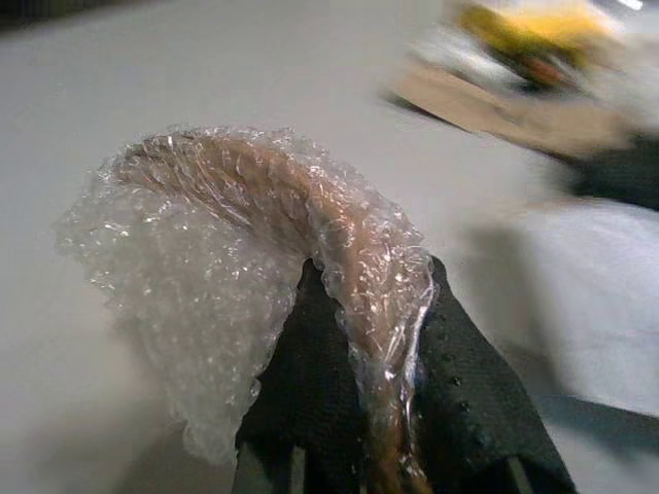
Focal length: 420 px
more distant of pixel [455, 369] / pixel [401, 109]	pixel [401, 109]
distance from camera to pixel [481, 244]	0.224 m
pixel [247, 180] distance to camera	0.099 m
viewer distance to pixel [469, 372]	0.059 m
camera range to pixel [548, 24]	0.357 m
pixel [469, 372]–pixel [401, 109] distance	0.321 m
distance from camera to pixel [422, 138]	0.314 m
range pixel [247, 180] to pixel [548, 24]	0.373 m
